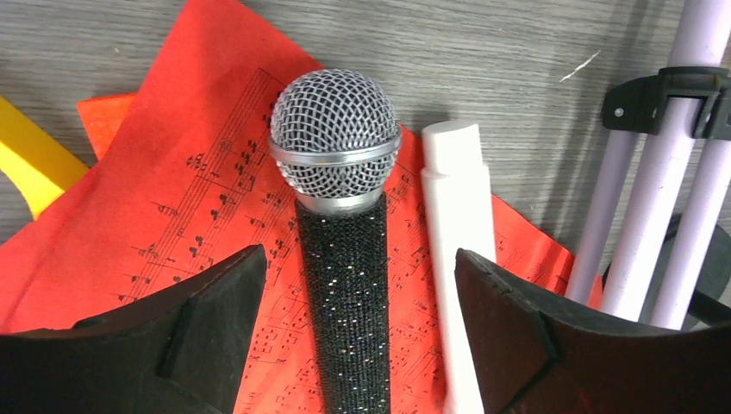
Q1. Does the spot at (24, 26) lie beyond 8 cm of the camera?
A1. Yes.

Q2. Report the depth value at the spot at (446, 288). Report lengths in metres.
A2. Approx. 0.200 m.

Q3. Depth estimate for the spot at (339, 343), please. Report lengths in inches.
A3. Approx. 6.5 in.

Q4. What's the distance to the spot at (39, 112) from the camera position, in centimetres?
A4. Approx. 13.9 cm.

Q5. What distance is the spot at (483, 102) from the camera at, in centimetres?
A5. Approx. 18.5 cm.

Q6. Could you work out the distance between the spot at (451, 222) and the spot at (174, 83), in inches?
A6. Approx. 5.1 in.

